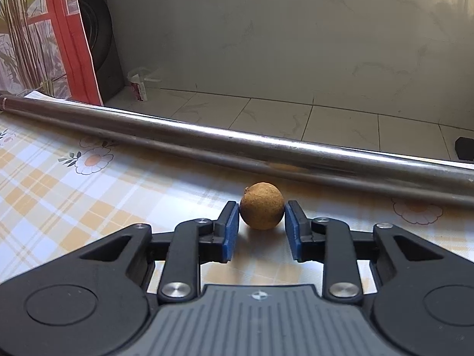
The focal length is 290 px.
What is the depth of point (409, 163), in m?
0.171
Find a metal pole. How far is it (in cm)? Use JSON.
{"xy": [315, 163], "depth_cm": 18.8}
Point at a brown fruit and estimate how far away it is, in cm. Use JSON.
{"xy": [262, 203], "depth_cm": 14.3}
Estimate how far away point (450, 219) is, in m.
0.156
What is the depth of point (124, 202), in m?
0.187
